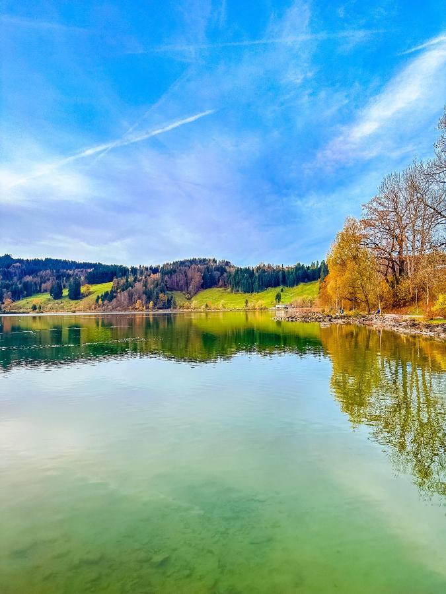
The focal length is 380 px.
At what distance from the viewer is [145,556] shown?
7941 millimetres

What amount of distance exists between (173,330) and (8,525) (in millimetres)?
67686

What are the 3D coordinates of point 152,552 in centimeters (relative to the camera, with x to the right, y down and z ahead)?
(-151, 550, 809)

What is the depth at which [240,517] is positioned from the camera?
30.6ft

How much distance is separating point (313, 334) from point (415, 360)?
27.9 meters

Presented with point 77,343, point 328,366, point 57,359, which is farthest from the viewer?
point 77,343

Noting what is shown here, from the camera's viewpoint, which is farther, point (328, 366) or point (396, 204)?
point (396, 204)

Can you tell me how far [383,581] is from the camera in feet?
23.6

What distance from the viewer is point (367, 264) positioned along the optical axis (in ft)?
251

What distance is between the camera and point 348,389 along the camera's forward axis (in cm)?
2236

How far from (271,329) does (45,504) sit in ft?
216

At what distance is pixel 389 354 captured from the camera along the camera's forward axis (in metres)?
33.8

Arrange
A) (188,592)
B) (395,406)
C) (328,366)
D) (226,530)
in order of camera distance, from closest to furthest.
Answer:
(188,592) → (226,530) → (395,406) → (328,366)

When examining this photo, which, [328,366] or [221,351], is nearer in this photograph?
[328,366]

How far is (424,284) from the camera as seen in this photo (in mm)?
57938

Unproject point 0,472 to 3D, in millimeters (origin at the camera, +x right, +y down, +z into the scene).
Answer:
(-7332, 5794, 12406)

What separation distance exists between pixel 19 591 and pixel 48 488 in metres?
4.46

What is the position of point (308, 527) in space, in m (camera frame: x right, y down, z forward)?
(2.04, 5.46, 8.91)

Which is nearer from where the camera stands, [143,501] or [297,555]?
[297,555]

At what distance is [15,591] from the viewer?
23.0ft

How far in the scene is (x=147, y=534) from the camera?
874 cm

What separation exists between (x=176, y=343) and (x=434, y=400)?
124 ft

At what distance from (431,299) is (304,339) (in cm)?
2829
